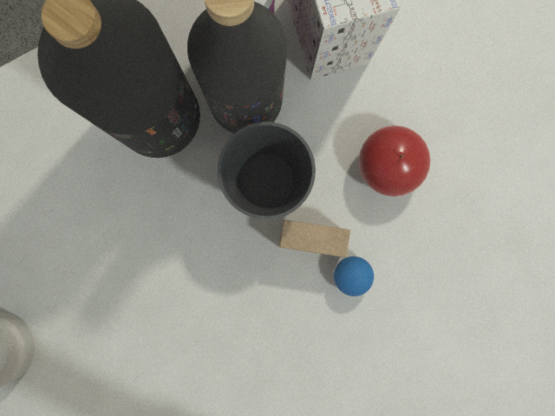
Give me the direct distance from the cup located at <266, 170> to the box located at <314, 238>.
0.098 m
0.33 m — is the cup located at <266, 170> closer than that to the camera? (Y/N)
N
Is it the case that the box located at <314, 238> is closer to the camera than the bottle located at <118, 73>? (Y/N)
N
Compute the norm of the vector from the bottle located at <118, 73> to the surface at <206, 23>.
0.077 m
